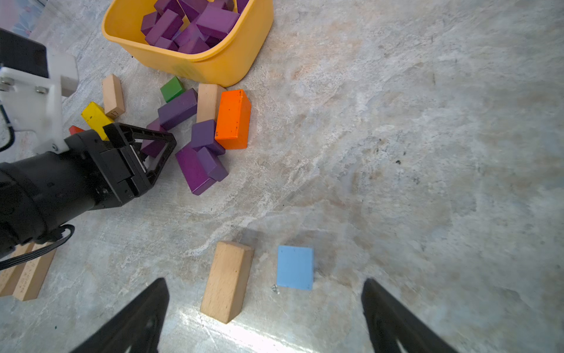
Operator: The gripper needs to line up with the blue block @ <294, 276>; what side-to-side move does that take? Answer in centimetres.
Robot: Should be 2.3 cm right.
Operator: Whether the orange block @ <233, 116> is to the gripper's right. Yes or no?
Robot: no
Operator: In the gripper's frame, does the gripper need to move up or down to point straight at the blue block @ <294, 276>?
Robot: You'd move down.
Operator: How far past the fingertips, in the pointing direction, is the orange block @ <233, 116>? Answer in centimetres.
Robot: Around 18.8 cm forward.
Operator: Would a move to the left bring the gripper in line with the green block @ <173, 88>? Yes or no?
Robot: yes
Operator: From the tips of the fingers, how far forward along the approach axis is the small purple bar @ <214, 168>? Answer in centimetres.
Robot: Something like 15.6 cm.
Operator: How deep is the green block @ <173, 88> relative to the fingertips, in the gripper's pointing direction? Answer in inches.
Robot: Close to 10.7 in.
